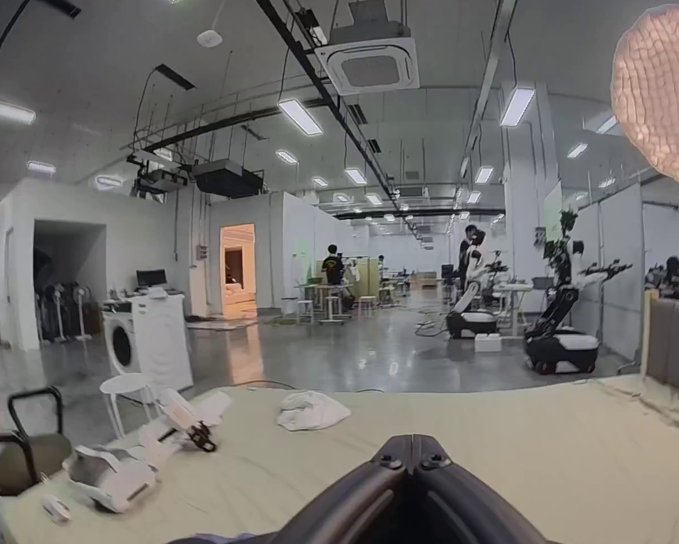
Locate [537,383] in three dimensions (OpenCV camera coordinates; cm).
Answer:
(160.3, 91.8, 214.5)

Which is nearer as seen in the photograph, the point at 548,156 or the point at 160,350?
the point at 160,350

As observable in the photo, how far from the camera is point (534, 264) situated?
5256 mm

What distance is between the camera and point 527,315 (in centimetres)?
401.3

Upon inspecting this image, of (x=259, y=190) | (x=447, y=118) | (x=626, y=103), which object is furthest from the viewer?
(x=259, y=190)

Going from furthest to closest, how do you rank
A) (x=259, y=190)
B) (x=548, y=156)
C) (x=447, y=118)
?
(x=259, y=190) → (x=447, y=118) → (x=548, y=156)

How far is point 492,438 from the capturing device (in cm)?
72.6

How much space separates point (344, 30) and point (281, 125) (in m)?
4.54

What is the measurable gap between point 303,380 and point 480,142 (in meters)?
6.58

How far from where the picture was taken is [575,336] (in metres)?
2.26

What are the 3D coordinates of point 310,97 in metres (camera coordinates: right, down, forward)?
(-0.612, -2.910, 4.926)

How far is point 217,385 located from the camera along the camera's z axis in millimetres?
2917

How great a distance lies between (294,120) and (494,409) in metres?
4.92

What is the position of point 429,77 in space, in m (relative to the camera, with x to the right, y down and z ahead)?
(1.655, -4.161, 5.809)

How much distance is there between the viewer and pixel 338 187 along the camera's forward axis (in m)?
8.25

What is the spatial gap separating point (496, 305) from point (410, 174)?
4.93 meters

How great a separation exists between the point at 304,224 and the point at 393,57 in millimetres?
5239

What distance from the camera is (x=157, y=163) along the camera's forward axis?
6636mm

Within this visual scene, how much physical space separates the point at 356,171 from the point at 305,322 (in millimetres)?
3829

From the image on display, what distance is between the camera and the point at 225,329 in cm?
609.7

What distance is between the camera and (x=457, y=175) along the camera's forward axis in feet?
25.19

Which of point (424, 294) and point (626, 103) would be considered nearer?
point (626, 103)

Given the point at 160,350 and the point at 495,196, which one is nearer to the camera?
the point at 160,350
